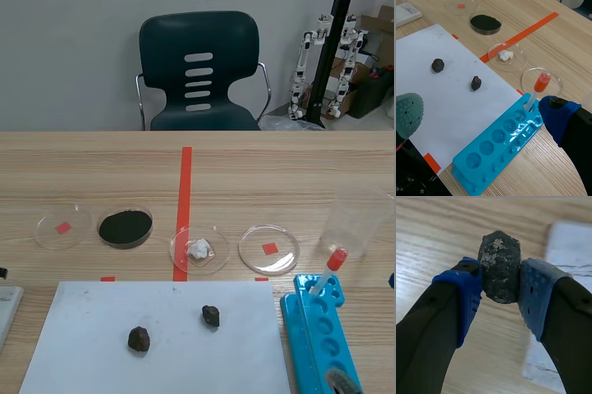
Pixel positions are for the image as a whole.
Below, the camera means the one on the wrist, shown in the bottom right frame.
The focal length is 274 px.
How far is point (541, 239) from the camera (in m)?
0.155
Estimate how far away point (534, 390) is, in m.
0.184
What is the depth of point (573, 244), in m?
0.136
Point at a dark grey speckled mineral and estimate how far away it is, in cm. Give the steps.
Location: (500, 265)
Endpoints: (499, 230), (499, 303)
Apparent span = 303 − 230 = 73 px
True span ≈ 3.8 cm
Distance from the camera = focal length × true span ÷ apparent span = 274 × 3.8 ÷ 73 = 14.3 cm
